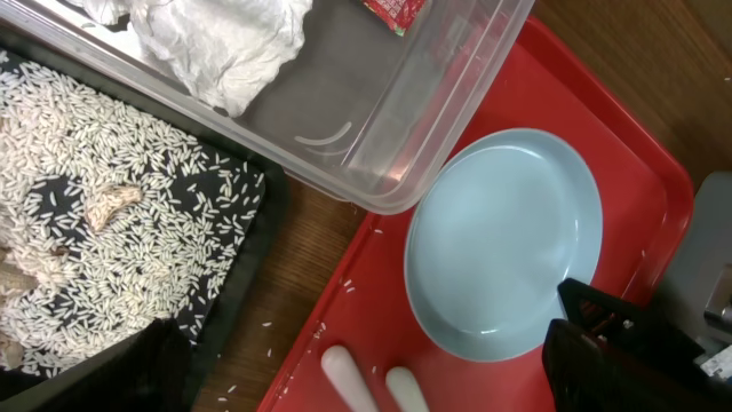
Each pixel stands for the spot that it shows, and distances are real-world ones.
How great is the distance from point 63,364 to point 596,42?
448mm

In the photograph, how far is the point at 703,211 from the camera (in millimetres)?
368

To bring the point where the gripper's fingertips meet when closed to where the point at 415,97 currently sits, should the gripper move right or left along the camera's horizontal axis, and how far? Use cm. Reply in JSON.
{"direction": "right", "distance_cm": 3.5}

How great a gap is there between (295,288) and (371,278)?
55 millimetres

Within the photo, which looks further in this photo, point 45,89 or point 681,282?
point 681,282

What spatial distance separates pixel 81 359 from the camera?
21.9 centimetres

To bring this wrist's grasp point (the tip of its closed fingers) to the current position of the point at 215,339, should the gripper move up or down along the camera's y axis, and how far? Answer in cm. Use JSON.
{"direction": "down", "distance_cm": 5.3}

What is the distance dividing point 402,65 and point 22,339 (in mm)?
280

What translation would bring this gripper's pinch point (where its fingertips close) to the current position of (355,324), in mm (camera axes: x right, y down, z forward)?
(-7, 53, 178)

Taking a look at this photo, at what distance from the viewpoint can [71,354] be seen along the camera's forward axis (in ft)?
0.711

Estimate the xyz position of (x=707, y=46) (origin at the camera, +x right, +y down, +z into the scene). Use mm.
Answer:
(327, -154, 353)

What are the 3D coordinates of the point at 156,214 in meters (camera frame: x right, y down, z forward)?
(-0.125, 0.004, 0.220)

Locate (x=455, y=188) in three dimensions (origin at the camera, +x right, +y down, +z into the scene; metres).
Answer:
(0.067, -0.014, 0.281)

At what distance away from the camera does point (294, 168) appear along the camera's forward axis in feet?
0.481

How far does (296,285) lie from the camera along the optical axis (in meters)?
0.259

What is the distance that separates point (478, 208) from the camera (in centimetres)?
29.1

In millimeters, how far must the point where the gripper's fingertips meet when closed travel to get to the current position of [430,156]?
92

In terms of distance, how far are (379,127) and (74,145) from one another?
177 millimetres

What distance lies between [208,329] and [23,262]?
106mm

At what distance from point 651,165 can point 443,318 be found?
0.248m

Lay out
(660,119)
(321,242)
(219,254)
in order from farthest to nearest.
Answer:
1. (660,119)
2. (321,242)
3. (219,254)

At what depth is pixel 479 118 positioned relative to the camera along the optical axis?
0.281 m

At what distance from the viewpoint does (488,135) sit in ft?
0.900

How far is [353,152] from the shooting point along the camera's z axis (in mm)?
251

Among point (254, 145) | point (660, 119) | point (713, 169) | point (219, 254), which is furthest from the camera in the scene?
point (713, 169)

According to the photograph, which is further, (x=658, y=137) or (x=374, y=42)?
(x=658, y=137)

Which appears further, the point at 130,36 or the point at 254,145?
the point at 130,36
